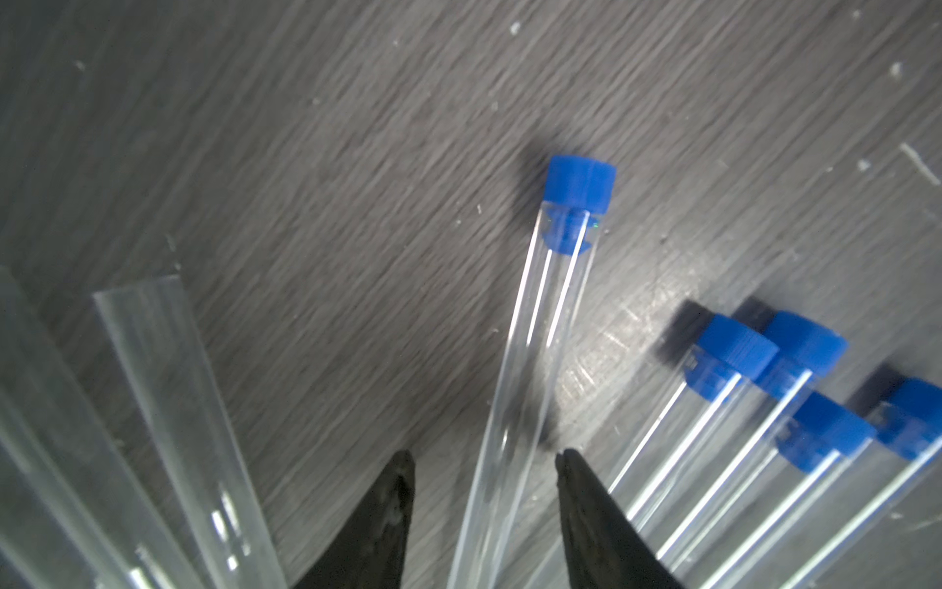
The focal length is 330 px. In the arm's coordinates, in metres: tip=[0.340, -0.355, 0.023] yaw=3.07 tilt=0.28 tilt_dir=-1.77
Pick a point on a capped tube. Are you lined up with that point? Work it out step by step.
Capped tube: pixel (530, 346)
Spot straight below the gripper: (473, 458)
Offset right in the picture ~ 0.017 m
Offset up in the picture ~ 0.034 m
Picture right, in the arm's axes = (cos(yaw), sin(yaw)) = (cos(3.07), sin(3.07)) = (-0.997, 0.072)
Picture up, in the arm's axes = (-sin(yaw), cos(yaw)) = (-0.072, -0.997)
Move = offset right * picture right + offset up * picture up = 0.017 * (-0.997, 0.072) + 0.034 * (-0.072, -0.997) = (-0.019, -0.033) m
Goal = tip + move = (0.340, -0.355) + (-0.019, -0.033) = (0.321, -0.388) m
Distance to move = sqrt((-0.019)**2 + (-0.033)**2) = 0.038 m
Lined up (within 0.02 m)? 0.038 >= 0.02, so no
